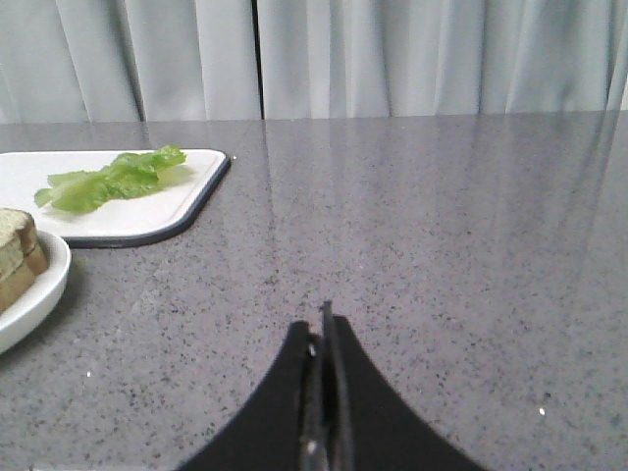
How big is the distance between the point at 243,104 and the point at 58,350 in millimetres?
553

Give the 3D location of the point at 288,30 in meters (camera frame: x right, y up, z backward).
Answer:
(-0.032, 0.282, -0.709)

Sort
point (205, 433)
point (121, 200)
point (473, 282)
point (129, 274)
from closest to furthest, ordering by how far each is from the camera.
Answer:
point (205, 433) < point (473, 282) < point (129, 274) < point (121, 200)

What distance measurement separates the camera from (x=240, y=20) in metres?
0.702

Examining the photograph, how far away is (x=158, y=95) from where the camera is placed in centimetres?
76.1

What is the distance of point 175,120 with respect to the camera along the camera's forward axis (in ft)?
2.557

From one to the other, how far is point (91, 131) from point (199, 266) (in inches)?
18.74

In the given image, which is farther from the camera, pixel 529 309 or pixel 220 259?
pixel 220 259

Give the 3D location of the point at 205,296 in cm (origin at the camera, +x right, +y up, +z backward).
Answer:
(-6.9, -4.8, -31.7)

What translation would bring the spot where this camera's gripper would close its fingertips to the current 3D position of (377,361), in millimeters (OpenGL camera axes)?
(32, -41, -139)

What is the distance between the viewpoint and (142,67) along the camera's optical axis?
0.739 metres

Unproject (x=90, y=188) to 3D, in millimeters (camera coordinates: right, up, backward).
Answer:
(-203, 33, -448)

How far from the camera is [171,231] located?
0.395m

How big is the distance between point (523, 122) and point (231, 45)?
1.444ft

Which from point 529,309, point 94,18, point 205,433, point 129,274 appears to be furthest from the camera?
point 94,18

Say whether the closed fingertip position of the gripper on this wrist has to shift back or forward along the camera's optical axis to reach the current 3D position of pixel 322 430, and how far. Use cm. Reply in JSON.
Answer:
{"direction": "back", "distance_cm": 1.8}

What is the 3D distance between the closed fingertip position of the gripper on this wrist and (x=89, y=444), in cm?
15.4

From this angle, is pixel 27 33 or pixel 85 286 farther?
pixel 27 33

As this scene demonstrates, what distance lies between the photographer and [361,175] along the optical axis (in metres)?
0.519

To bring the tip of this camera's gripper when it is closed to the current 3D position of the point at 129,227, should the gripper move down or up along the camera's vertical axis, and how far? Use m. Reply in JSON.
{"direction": "up", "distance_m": 0.029}

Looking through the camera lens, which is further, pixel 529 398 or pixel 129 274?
pixel 129 274

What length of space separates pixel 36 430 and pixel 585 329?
0.287 m

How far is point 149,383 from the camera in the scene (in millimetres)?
247

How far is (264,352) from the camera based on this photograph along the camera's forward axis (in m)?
0.265

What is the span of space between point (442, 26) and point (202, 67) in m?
0.354

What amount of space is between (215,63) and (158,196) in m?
0.345

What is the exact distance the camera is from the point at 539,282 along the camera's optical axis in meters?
0.320
